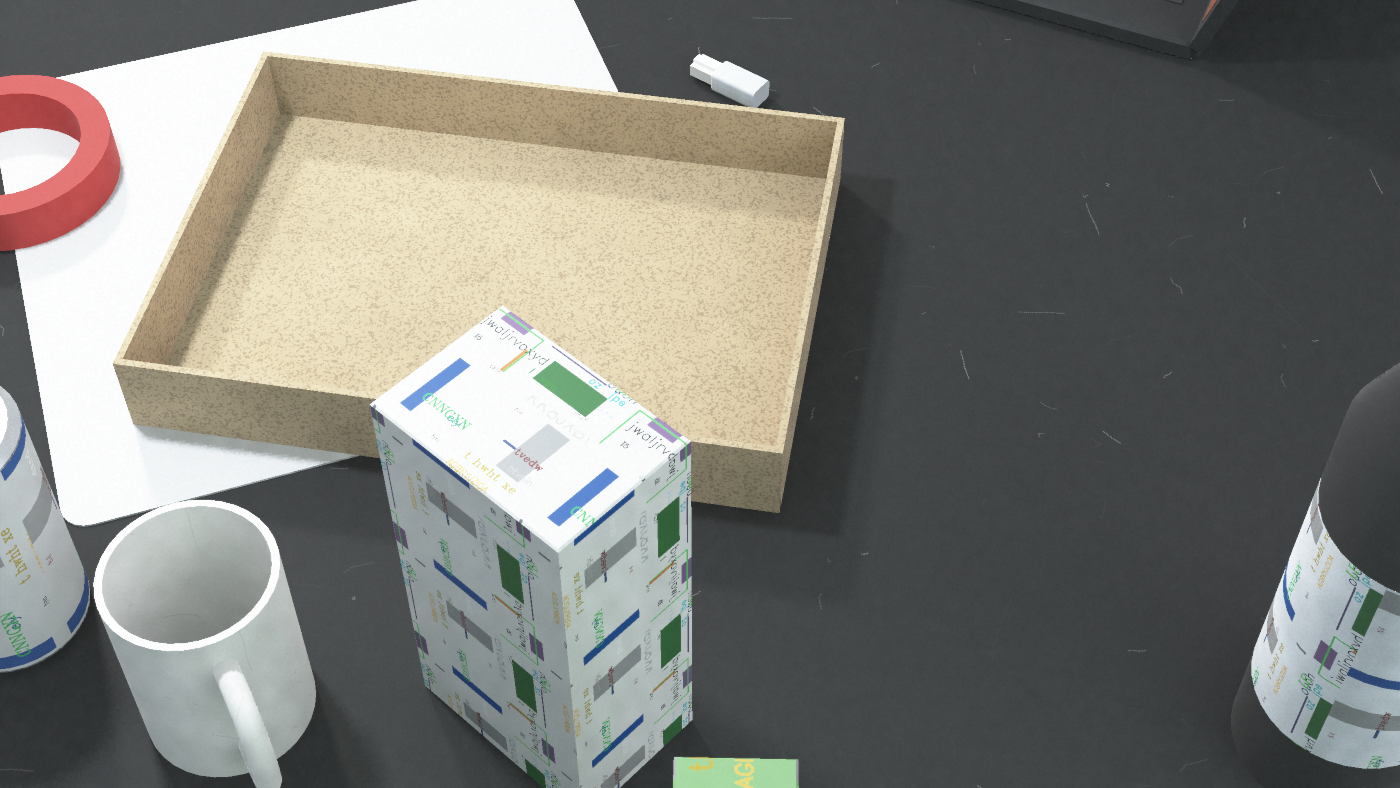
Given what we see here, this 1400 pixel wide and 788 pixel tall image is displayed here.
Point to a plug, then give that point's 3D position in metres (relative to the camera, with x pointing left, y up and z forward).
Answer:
(731, 80), at (-0.017, 0.166, 1.049)

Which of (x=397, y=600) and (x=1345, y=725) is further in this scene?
(x=397, y=600)

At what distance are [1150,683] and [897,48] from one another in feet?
1.35

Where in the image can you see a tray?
[474,220]

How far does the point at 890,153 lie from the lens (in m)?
1.03

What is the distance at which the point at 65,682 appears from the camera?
0.82 m

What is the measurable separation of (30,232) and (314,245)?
14.0 centimetres

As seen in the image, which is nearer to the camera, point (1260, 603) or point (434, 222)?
point (1260, 603)

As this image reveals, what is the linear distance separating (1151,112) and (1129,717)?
14.75 inches

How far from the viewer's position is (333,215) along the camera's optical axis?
0.99 m

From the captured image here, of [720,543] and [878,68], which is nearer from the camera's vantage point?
[720,543]

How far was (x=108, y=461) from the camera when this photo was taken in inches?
35.32

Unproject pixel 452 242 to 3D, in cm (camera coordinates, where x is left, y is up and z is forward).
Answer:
(12.3, 7.5, 98.3)

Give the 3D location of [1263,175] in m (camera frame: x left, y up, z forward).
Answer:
(-0.290, 0.112, 1.020)

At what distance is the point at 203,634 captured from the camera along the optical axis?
2.719ft

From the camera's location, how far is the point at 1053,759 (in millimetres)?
800

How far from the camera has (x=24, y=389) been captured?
0.93m

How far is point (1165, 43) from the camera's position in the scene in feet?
3.53

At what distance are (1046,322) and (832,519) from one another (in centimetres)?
16.0
